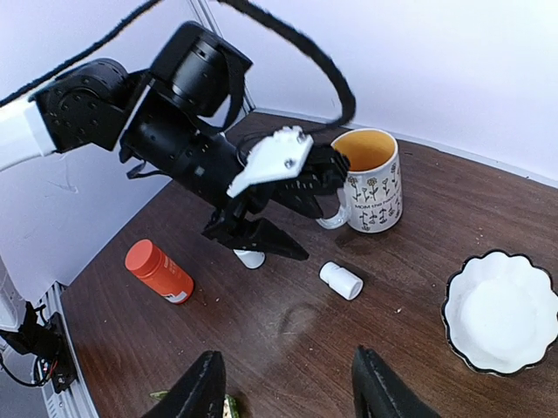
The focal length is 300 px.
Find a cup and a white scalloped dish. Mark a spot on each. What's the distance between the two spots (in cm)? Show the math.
Cup: at (370, 196), depth ≈ 34.2 cm
White scalloped dish: at (500, 305), depth ≈ 26.0 cm
Offset across the image ≈ 18.9 cm
Depth offset = 34.2 - 26.0 = 8.2 cm
Straight-line distance = √(offset across the image² + depth offset²) = √(18.9² + 8.2²) = 20.6 cm
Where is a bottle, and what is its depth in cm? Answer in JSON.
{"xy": [148, 263], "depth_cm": 36.2}
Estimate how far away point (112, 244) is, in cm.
60.1
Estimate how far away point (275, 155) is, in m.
0.209
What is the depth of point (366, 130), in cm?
37.0
